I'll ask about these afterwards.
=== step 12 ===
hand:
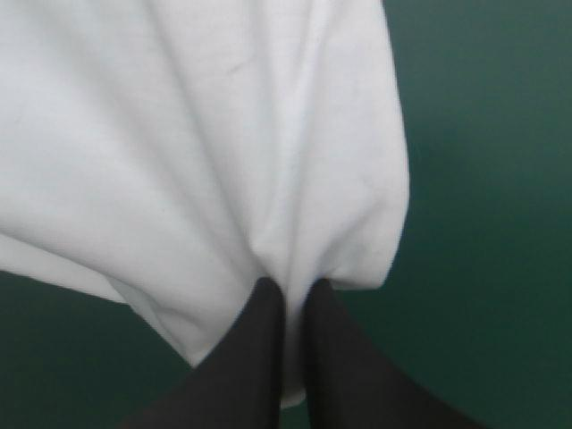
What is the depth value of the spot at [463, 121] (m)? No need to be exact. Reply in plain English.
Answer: Roughly 0.15 meters.
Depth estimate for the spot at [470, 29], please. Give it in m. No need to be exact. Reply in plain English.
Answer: Somewhere near 0.15 meters.
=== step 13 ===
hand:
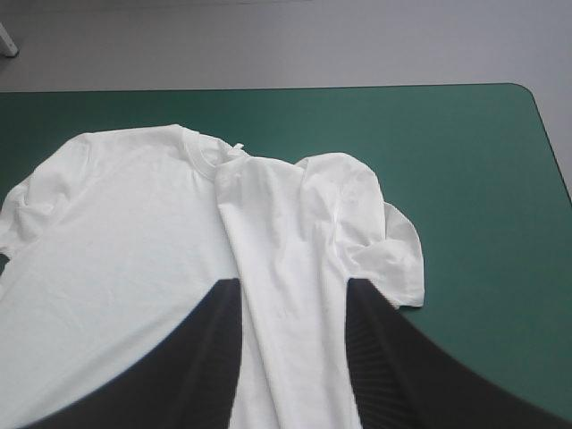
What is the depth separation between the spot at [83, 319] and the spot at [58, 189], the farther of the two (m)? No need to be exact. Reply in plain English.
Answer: Around 0.11 meters, I think.
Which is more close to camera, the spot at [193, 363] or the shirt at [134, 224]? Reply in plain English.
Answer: Should be the spot at [193, 363].
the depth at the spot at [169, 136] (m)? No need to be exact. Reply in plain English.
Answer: The camera is 0.67 meters from the spot at [169, 136].
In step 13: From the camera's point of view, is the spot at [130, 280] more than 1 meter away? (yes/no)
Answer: No
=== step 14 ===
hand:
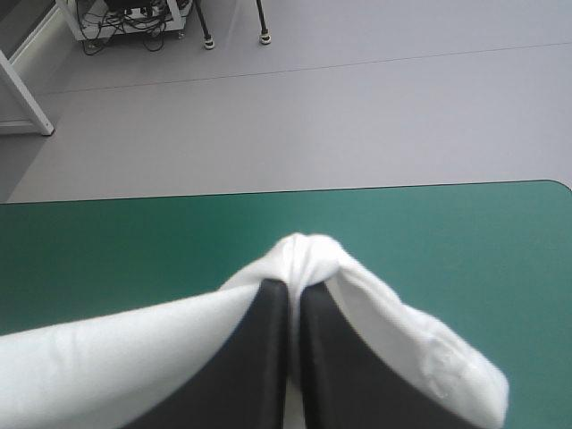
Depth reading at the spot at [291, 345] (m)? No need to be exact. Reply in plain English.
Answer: It's about 0.11 meters away.
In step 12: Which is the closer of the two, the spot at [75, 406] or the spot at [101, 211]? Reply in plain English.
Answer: That's the spot at [101, 211].
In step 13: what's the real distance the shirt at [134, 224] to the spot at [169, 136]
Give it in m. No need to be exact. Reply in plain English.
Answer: About 0.15 meters, straight-line.
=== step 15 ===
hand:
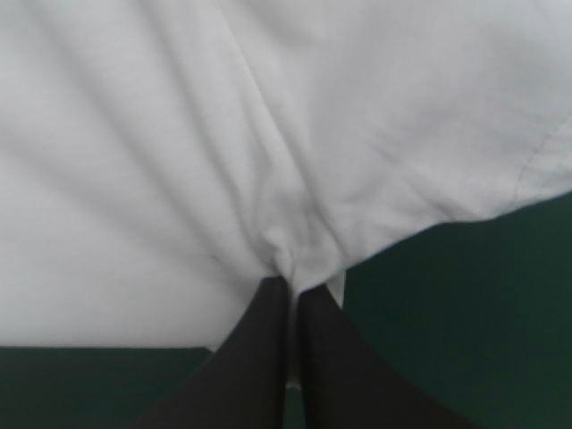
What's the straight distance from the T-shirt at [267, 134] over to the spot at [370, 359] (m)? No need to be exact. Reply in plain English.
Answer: The distance is about 0.06 meters.
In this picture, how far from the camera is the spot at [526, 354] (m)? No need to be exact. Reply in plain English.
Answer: Somewhere near 0.15 meters.
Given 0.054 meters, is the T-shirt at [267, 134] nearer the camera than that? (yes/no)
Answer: No
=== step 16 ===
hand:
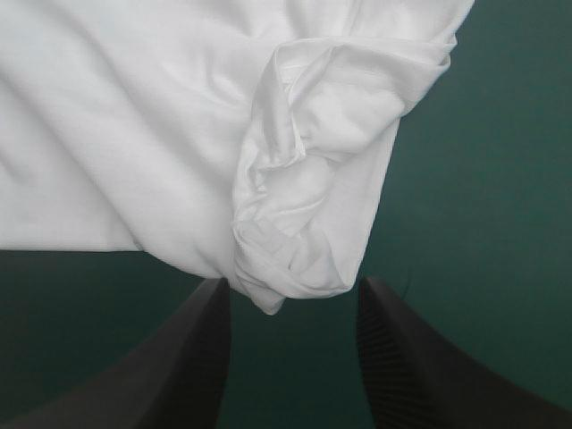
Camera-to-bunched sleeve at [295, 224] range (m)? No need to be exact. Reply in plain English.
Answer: I'd say 0.25 meters.
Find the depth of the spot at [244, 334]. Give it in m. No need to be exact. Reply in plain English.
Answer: About 0.27 meters from the camera.
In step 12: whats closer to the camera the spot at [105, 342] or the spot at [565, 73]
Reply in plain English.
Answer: Pretty sure it's the spot at [565, 73].
